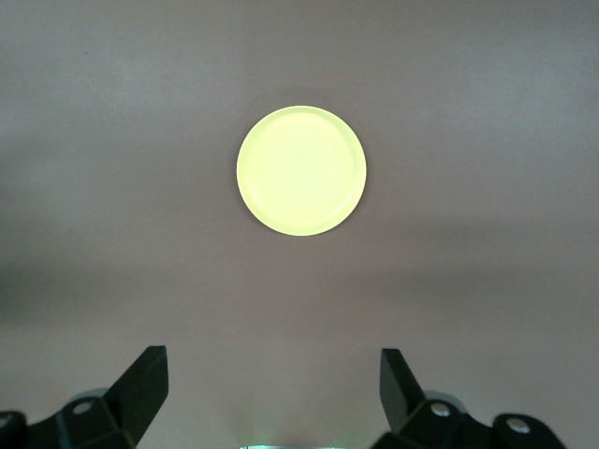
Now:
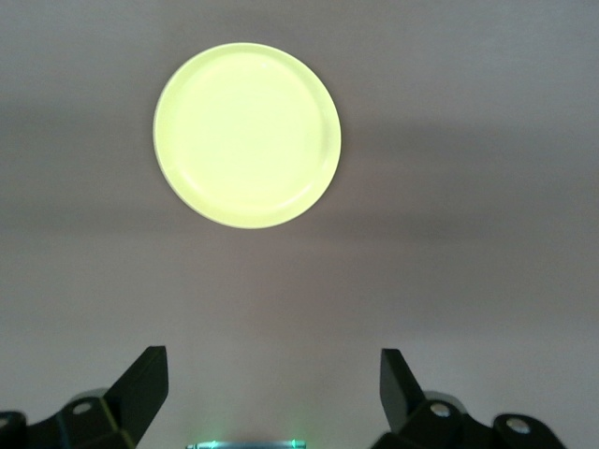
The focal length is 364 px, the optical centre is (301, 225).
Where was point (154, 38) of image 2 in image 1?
[242, 106]
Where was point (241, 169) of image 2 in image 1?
[297, 193]
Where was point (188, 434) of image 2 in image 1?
[240, 436]
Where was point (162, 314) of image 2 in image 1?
[229, 313]
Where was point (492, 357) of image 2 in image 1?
[512, 362]
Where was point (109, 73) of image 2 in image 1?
[210, 129]
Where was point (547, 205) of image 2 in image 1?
[536, 220]
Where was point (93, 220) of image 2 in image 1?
[186, 233]
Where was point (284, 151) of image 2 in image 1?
[327, 179]
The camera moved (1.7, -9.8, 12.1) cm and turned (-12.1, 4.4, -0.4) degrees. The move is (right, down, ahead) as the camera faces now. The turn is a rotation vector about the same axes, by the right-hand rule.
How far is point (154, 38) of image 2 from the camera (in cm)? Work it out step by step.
In image 1: (242, 106)
Lens distortion: small
With the camera's turn undone = (242, 106) rotated by (12.1, -4.4, 0.4) degrees = (206, 10)
Disparity in x = 206 - 154 = 52 px
Pixels from centre = 206 - 301 = -95 px
Depth = (focal length × move right - pixels from centre × move ahead) / disparity = (364 × 1.7 - (-95) × 12.1) / 52 = (618.8 - (-1149.5)) / 52 = 1768.3 / 52 = 34.0 cm
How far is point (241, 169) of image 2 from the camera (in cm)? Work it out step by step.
In image 1: (297, 193)
Lens distortion: small
With the camera's turn undone = (297, 193) rotated by (12.1, -4.4, 0.4) degrees = (269, 112)
Disparity in y = 112 - 169 = -57 px
Pixels from centre = 112 - 225 = -113 px
Depth = (focal length × move down - pixels from centre × move ahead) / disparity = (364 × (-9.8) - (-113) × 12.1) / (-57) = (-3567.2 - (-1367.3)) / (-57) = -2199.9 / (-57) = 38.6 cm
